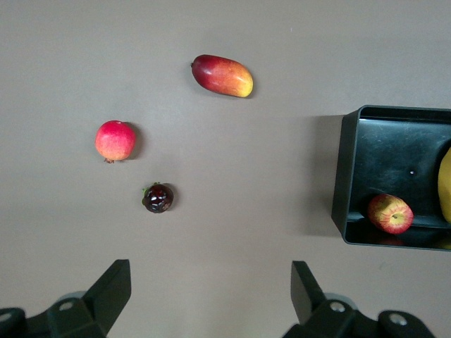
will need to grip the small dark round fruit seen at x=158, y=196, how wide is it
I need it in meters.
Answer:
0.060 m, roughly.
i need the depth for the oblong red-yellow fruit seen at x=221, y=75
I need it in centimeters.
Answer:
Somewhere near 49.6 cm.
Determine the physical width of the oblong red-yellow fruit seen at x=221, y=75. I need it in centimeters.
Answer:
Around 6.1 cm, I'd say.
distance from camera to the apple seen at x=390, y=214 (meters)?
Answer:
Somewhere near 0.504 m.
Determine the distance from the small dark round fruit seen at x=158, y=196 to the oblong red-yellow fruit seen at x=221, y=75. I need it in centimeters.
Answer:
Approximately 26.4 cm.
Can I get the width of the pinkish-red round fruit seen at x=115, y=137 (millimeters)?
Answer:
Just about 74 mm.
